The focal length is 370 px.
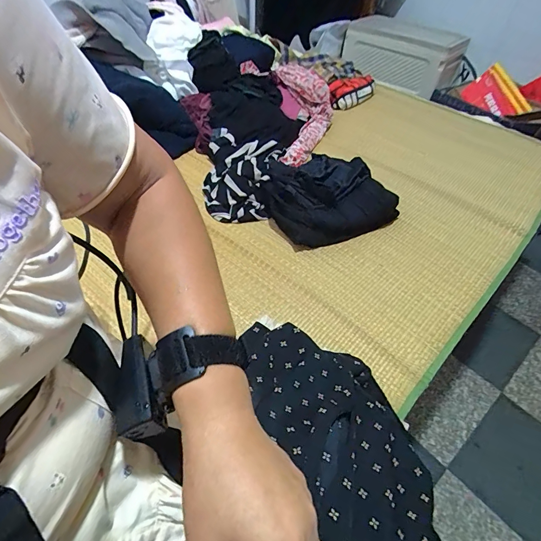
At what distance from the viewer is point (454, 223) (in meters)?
0.775

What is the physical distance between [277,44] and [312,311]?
0.940 m

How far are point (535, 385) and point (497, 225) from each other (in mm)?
600

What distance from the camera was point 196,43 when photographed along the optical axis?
1.050m

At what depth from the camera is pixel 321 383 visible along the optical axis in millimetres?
428

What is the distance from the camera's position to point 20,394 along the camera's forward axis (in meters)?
0.196

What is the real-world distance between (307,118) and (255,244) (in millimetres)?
520

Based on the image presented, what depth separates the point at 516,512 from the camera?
0.835 m

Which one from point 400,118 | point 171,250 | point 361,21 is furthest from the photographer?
point 361,21

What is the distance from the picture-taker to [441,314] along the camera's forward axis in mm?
603

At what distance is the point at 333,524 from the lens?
0.988ft

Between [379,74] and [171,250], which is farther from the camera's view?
[379,74]

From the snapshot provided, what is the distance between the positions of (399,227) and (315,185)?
214mm

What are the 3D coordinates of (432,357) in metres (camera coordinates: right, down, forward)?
(0.242, 0.131, 0.548)

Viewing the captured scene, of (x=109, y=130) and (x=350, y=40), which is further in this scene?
(x=350, y=40)

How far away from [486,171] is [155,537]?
996 mm

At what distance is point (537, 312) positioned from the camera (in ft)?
4.204

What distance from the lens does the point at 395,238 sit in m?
0.737

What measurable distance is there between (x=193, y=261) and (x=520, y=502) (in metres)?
1.020

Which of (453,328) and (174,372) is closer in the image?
(174,372)

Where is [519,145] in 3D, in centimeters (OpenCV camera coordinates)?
(67.9, -34.0, 99.4)

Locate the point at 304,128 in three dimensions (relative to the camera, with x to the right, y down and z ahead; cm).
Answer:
(9.0, -37.9, 97.5)

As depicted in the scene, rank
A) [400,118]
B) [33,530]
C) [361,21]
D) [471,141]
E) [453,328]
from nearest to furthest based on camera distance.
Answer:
1. [33,530]
2. [453,328]
3. [471,141]
4. [400,118]
5. [361,21]
